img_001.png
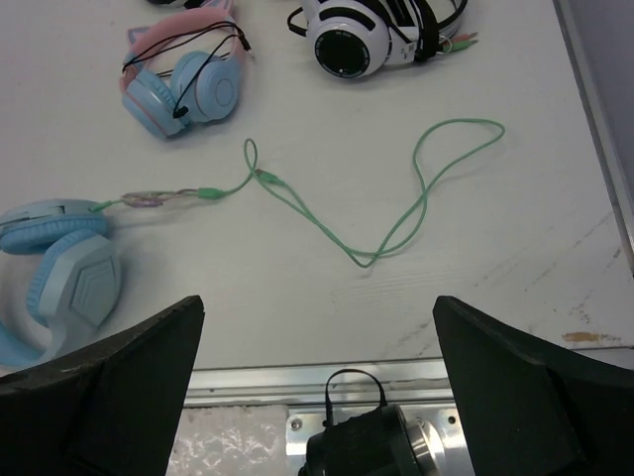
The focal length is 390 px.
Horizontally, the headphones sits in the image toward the left.
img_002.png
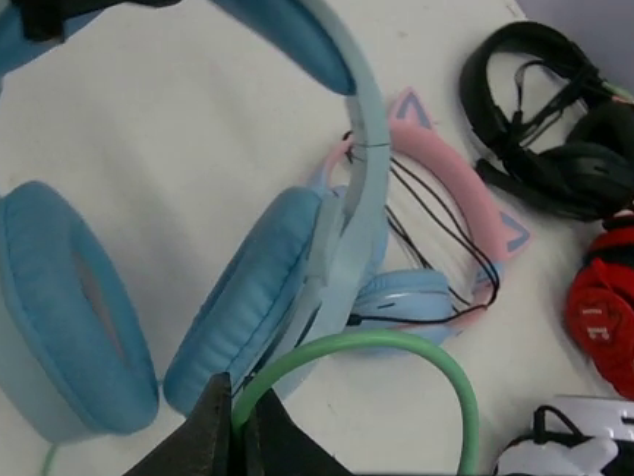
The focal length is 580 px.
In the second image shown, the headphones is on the right.
